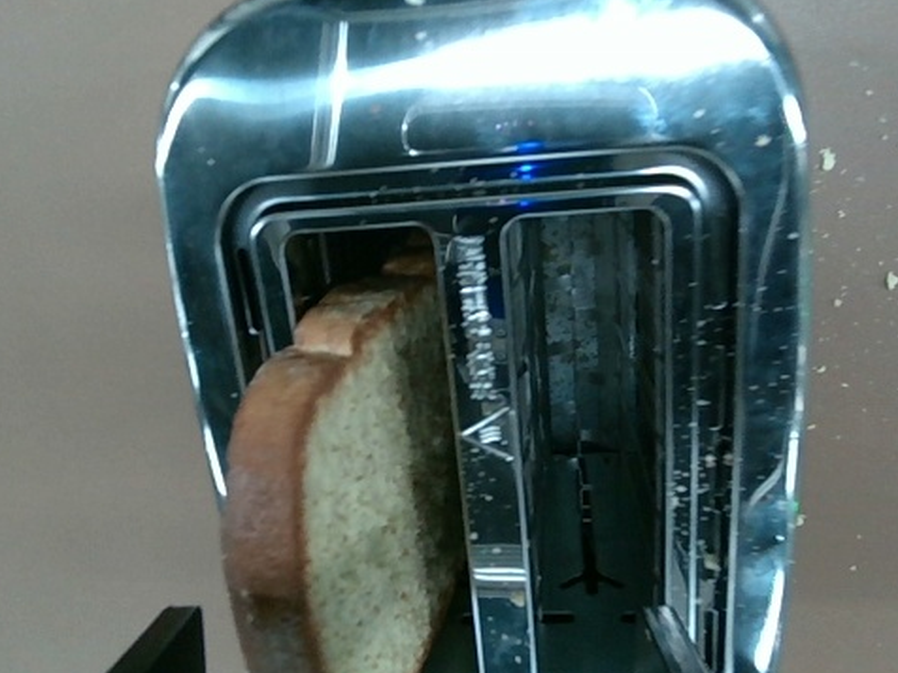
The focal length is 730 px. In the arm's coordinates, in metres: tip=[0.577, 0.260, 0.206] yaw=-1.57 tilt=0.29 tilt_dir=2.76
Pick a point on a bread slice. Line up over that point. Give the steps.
Bread slice: at (342, 521)
Going straight down, the gripper lands at: (448, 513)
Gap right in the picture ≈ -0.018 m
Gap up in the picture ≈ 0.023 m
Picture right, in the arm's axes = (cos(yaw), sin(yaw)) = (cos(-1.57), sin(-1.57)) = (0.001, -1.000)
Picture up, in the arm's axes = (-sin(yaw), cos(yaw)) = (1.000, 0.001)
Move = gap right × picture right + gap up × picture up = -0.018 × (0.001, -1.000) + 0.023 × (1.000, 0.001) = (0.023, 0.018) m
Goal = tip + move = (0.577, 0.260) + (0.023, 0.018) = (0.600, 0.278) m
Distance to move = √(0.023² + 0.018²) = 0.029 m
Lined up before moving (within 0.02 m)? 0.029 ≥ 0.02, so no
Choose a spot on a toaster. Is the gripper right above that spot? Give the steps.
Toaster: at (568, 119)
Going straight down, the gripper lands at: (448, 513)
Gap right in the picture ≈ 0.029 m
Gap up in the picture ≈ 0.106 m
Picture right, in the arm's axes = (cos(yaw), sin(yaw)) = (cos(-1.57), sin(-1.57)) = (0.001, -1.000)
Picture up, in the arm's axes = (-sin(yaw), cos(yaw)) = (1.000, 0.001)
Move = gap right × picture right + gap up × picture up = 0.029 × (0.001, -1.000) + 0.106 × (1.000, 0.001) = (0.106, -0.029) m
Goal = tip + move = (0.577, 0.260) + (0.106, -0.029) = (0.683, 0.231) m
Distance to move = √(0.106² + (-0.029)²) = 0.110 m
Lined up (within 0.02 m)? 0.110 ≥ 0.02, so no
